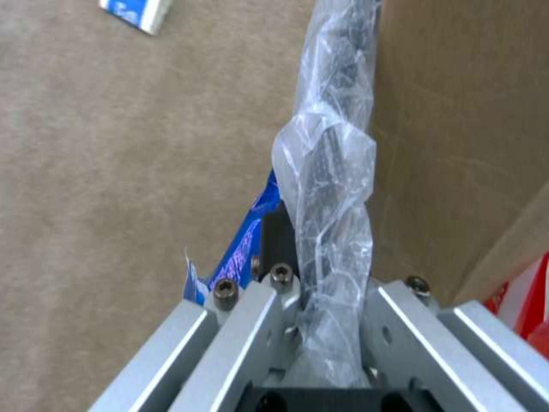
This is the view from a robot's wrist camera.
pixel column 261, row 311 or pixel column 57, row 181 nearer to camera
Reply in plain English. The nearer to the camera, of pixel column 261, row 311 and pixel column 57, row 181, is pixel column 261, row 311.
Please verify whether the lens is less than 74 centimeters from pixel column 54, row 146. Yes.
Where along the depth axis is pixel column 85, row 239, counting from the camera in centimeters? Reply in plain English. From the lens, pixel column 85, row 239 is about 39.8 centimeters away.
